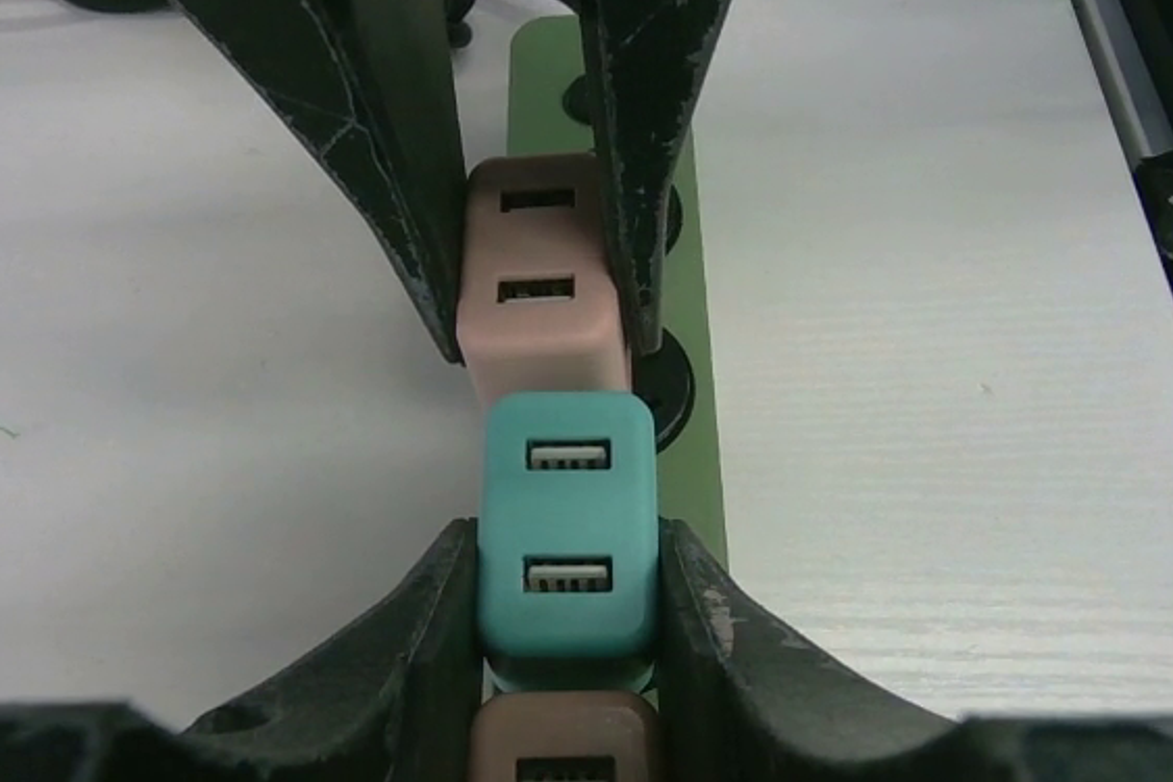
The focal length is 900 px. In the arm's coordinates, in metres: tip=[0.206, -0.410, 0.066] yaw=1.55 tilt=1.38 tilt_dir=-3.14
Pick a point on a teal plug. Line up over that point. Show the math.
Teal plug: at (567, 511)
Going straight down, the gripper lands at: (573, 538)
Error right in the image: about 0.002 m
Error up in the image: about -0.005 m (measured in the arm's xy plane; from this camera angle, the point appears above the landing spot)
Image right, in the arm's axes = (cos(yaw), sin(yaw)) = (cos(1.55), sin(1.55)) = (0.021, 1.000)
Image up, in the arm's axes = (-sin(yaw), cos(yaw)) = (-1.000, 0.021)
Move = error right * image right + error up * image up = 0.002 * (0.021, 1.000) + (-0.005) * (-1.000, 0.021) = (0.005, 0.002) m
New position = tip + move = (0.206, -0.410) + (0.005, 0.002) = (0.211, -0.408) m
Distance to move = sqrt(0.005^2 + 0.002^2) = 0.005 m
Lined up already (within 0.02 m)? 0.005 < 0.02, so yes
